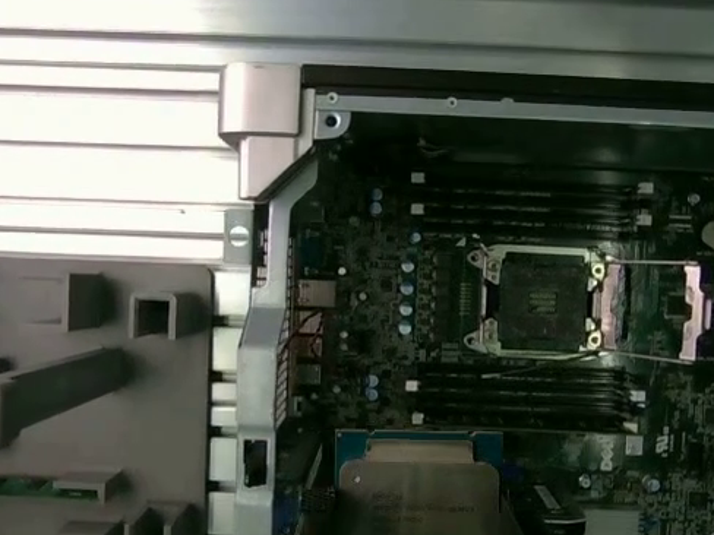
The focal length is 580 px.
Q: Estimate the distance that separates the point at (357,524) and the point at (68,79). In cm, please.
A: The straight-line distance between the point at (357,524) and the point at (68,79) is 40 cm.
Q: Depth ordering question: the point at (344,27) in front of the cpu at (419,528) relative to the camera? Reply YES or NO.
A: NO
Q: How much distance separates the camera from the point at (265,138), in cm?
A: The estimated depth of the point at (265,138) from the camera is 25 cm.
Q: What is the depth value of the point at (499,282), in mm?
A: The z-distance from the camera to the point at (499,282) is 384 mm.
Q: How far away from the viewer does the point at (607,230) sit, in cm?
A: Seen from the camera, the point at (607,230) lies at a depth of 38 cm.
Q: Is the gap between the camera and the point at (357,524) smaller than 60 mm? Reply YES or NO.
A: NO
